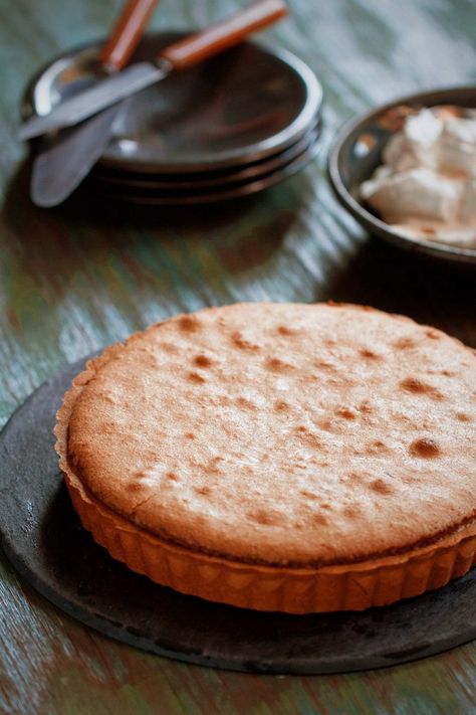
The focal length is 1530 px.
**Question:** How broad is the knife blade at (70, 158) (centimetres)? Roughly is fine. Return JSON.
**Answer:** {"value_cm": 3}

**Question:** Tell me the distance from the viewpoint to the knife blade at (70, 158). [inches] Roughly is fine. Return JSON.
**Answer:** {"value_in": 33}

